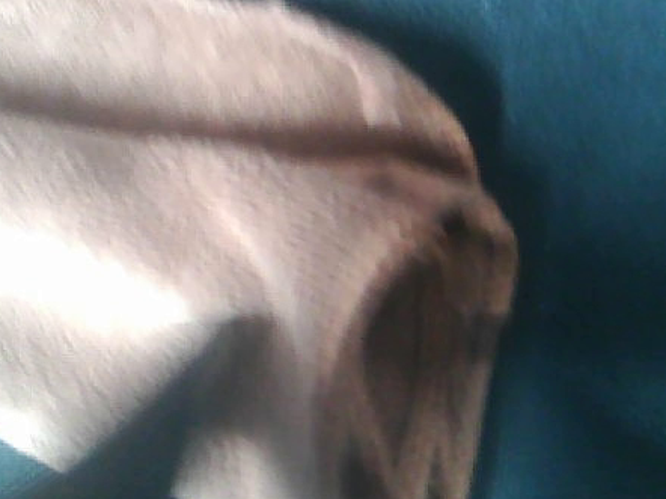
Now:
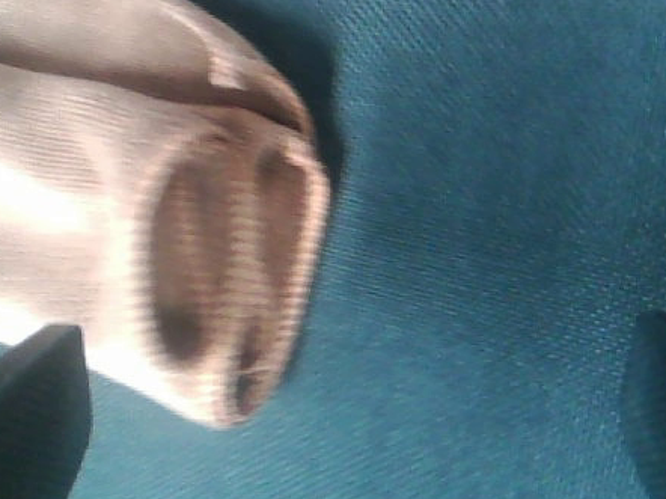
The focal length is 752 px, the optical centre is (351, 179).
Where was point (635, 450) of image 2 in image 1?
on the gripper
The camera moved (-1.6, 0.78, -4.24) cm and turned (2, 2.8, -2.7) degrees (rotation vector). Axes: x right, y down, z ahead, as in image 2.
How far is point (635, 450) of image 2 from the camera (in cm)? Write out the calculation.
Match in image 1: it moves with the camera, so can't triangulate
Depth: about 11.7 cm
